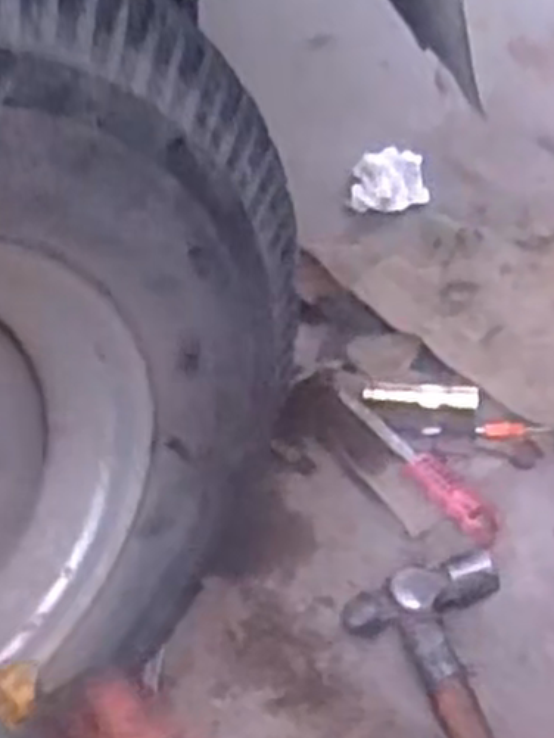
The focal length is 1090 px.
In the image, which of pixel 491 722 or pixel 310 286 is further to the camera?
pixel 310 286

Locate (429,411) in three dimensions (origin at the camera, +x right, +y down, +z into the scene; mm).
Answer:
(131, 37, 934)

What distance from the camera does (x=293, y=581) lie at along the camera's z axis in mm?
882

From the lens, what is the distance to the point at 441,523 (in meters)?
0.878

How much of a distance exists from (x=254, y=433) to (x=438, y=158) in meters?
0.606

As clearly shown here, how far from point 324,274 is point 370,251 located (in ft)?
0.160

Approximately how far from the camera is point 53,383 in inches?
21.42

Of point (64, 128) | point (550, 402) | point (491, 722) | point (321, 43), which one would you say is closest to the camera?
point (64, 128)

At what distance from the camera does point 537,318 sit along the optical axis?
0.941 metres

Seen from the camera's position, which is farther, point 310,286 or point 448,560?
point 310,286

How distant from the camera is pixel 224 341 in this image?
54.2 cm

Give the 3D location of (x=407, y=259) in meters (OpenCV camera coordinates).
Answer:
(0.121, -0.100, 1.018)

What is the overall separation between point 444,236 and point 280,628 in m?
0.394

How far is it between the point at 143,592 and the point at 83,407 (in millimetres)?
125

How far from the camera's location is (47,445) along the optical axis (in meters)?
0.574

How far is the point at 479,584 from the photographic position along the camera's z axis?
840 mm

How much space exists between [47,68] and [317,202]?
0.708m

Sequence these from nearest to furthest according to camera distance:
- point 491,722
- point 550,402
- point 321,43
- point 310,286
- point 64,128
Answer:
point 64,128
point 491,722
point 550,402
point 310,286
point 321,43

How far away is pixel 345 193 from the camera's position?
3.552ft

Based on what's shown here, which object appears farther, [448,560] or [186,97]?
[448,560]

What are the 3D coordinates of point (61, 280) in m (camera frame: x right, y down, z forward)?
(-0.092, -0.037, 0.472)

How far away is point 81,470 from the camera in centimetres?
58.9

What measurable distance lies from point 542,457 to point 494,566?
0.108 m
